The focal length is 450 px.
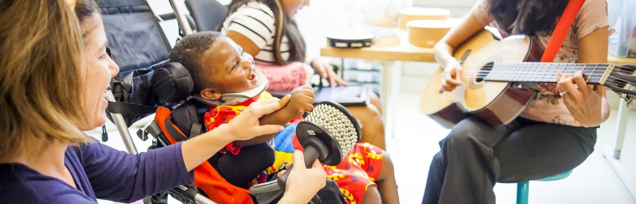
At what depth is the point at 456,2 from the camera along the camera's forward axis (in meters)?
3.06

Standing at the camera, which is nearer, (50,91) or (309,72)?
(50,91)

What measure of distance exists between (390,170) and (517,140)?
0.41 m

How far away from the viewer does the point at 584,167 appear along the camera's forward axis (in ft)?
8.08

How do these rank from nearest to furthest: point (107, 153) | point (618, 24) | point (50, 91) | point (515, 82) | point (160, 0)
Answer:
point (50, 91) → point (107, 153) → point (515, 82) → point (618, 24) → point (160, 0)

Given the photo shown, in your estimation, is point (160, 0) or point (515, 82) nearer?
point (515, 82)

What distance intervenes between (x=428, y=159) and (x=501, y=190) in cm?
43

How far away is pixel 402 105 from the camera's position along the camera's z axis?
131 inches

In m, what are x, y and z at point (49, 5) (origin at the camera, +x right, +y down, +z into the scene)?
(-0.41, -0.15, 0.68)

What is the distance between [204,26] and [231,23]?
0.81 feet

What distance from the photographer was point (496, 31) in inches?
71.1

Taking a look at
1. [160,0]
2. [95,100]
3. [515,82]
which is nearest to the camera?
[95,100]

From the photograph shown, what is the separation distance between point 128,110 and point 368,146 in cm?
74

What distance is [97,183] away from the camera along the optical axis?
41.6 inches

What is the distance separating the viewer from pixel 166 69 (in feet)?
4.21

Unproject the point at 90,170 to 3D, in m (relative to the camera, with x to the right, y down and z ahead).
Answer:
(-0.52, 0.16, 1.03)

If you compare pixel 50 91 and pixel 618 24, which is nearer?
pixel 50 91

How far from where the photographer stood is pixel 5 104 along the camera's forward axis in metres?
0.67

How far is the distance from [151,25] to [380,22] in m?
1.41

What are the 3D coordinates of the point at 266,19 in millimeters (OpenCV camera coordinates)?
(-207, -333, 1819)

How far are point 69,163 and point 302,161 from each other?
46 cm

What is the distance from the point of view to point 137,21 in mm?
1561

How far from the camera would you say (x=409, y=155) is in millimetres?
2607
